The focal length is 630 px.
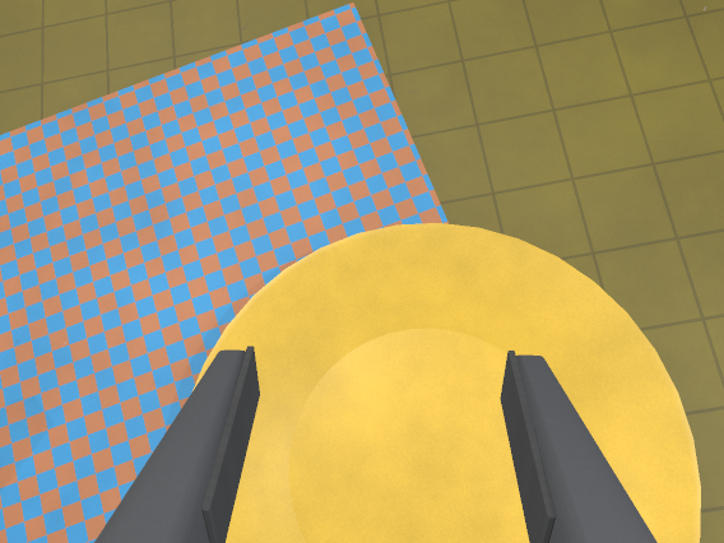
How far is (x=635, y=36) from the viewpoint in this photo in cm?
32.9

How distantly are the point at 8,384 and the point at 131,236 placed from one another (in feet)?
0.305

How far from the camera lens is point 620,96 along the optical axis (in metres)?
0.320

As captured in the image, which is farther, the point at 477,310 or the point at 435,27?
the point at 435,27

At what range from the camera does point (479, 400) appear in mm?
279

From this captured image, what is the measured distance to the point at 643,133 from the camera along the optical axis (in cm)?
31.3

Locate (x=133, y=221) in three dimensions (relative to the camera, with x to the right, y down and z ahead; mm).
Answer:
(-119, -26, 331)

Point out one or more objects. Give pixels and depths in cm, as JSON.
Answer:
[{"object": "plate", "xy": [423, 414], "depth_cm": 28.0}]

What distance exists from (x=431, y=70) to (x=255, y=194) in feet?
0.375

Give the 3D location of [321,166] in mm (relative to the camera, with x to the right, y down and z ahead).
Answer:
(-21, -54, 327)

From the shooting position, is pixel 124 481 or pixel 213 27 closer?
pixel 124 481

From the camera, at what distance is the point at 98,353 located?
31.2 centimetres

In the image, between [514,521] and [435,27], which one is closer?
[514,521]

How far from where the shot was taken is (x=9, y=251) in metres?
0.335

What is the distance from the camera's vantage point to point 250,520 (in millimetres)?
269

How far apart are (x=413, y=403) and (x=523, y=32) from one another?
0.205 metres

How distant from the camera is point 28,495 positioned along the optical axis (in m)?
0.295
